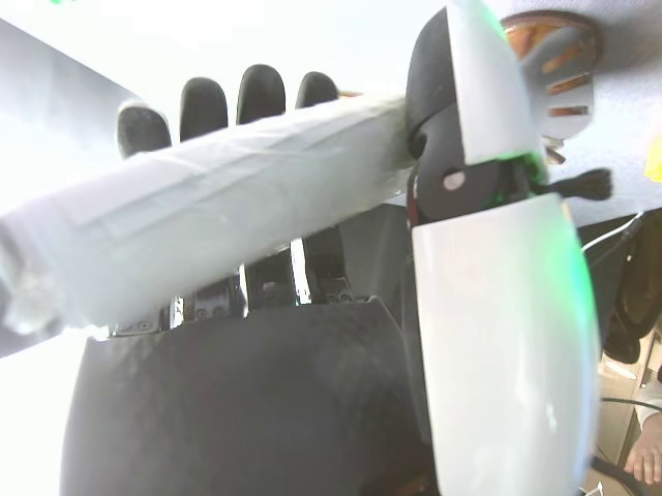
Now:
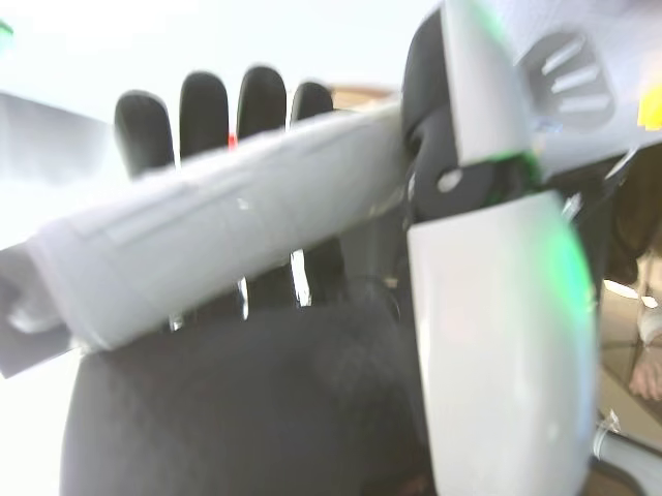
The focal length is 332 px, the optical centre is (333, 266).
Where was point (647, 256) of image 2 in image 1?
[648, 339]
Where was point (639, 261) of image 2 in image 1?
[642, 343]
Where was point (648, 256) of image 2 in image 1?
[649, 340]
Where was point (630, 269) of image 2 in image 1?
[631, 347]
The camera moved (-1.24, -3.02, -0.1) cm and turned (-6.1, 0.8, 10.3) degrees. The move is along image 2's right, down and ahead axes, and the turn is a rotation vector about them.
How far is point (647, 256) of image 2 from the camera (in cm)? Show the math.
Match in image 1: (648, 339)
Lens distortion: too large to triangulate
Depth ~ 91.1 cm
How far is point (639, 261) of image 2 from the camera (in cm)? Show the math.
Match in image 1: (642, 343)
Lens distortion: too large to triangulate
Depth ~ 92.9 cm
